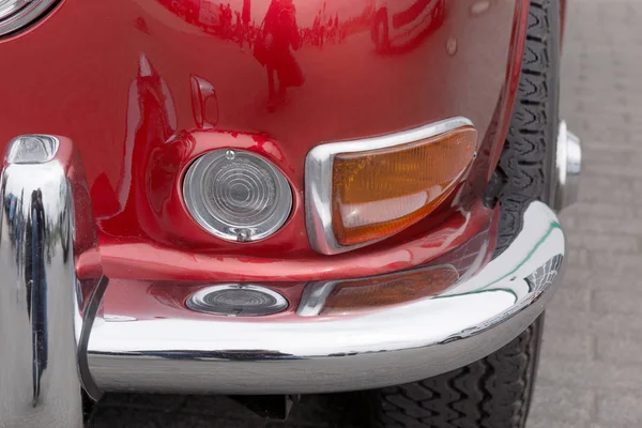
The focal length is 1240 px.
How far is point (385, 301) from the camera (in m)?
1.02
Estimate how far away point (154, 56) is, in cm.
100.3
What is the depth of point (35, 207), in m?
0.90
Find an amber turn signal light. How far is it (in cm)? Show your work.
Pixel: (396, 184)
Edges: (332, 219), (476, 140)
Apparent size = √((476 − 332)² + (219 − 140)²) = 164 px
Real size ≈ 14.0 cm
Distance from the camera = focal length × real size ÷ apparent size = 1240 × 14.0 ÷ 164 = 105.9 cm
